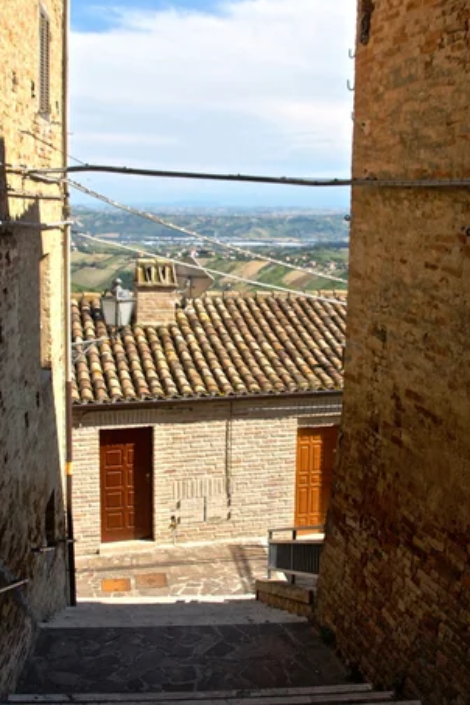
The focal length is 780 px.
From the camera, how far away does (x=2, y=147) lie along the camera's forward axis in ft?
21.9

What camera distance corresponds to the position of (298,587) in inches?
370

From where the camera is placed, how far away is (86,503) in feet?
46.2

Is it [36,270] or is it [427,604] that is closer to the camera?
[427,604]

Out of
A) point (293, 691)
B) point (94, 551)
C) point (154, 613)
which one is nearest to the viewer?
point (293, 691)

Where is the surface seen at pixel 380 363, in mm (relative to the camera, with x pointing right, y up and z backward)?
(1265, -93, -6759)

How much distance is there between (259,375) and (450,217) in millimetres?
9032

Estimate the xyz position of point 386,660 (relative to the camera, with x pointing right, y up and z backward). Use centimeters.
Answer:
(125, -254, -653)

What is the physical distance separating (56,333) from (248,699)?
5.74 m

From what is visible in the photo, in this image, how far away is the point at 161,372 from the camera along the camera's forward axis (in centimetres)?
1411

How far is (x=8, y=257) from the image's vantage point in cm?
704

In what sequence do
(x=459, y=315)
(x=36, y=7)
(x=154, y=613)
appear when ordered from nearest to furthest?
1. (x=459, y=315)
2. (x=36, y=7)
3. (x=154, y=613)

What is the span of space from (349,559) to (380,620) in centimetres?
80

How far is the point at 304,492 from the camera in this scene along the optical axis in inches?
606

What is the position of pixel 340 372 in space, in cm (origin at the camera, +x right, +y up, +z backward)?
(202, -38, -1494)

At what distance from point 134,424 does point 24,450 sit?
6042mm

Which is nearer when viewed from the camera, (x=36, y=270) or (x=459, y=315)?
(x=459, y=315)

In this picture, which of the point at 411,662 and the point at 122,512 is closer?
the point at 411,662

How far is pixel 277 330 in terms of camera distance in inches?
627

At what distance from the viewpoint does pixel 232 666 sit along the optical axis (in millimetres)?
7669

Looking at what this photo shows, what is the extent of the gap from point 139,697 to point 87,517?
8224mm

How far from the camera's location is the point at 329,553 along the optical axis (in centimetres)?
782

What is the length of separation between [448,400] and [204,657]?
3949 mm
